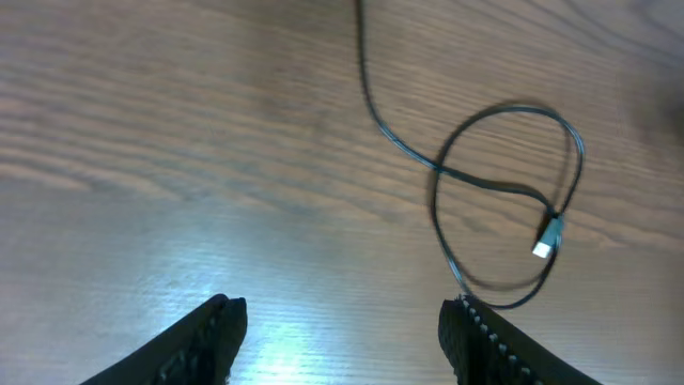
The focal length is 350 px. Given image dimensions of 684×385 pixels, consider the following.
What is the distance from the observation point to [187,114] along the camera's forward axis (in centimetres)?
25.6

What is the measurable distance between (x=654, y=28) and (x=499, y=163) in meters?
0.227

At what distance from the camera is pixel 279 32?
26.6cm

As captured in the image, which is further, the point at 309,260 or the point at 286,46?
the point at 309,260

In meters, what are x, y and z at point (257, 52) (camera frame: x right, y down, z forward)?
(-0.067, -0.107, 0.263)

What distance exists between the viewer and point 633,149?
36.4 cm

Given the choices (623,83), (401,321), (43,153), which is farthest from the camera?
(623,83)

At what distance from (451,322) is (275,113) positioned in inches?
8.54

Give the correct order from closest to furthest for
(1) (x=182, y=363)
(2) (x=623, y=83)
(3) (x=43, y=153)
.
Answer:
(1) (x=182, y=363) → (3) (x=43, y=153) → (2) (x=623, y=83)

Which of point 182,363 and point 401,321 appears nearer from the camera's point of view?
point 182,363

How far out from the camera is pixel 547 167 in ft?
1.114

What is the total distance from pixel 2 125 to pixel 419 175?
0.305m

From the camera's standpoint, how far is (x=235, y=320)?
0.099m

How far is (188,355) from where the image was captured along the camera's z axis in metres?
0.071

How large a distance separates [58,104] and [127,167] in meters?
0.059

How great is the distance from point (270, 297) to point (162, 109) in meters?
0.167

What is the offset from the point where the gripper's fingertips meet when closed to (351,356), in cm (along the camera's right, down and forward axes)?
(0.7, 11.2, 21.2)

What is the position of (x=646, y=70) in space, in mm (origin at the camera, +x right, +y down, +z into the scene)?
(314, -128, 358)

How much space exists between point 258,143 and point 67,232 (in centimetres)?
14.8

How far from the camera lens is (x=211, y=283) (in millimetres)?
272

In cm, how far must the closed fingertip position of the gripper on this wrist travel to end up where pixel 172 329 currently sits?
4.2

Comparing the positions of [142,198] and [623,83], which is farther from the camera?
[623,83]

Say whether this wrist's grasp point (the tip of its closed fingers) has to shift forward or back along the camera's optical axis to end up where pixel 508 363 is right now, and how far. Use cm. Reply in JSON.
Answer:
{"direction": "back", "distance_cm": 2.9}

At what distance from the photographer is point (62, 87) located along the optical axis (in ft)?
0.770

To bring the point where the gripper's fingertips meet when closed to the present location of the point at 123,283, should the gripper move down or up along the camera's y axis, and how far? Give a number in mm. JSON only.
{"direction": "down", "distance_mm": 34}

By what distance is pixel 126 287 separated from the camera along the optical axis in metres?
0.257

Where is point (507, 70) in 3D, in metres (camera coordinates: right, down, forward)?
(0.150, -0.113, 0.318)
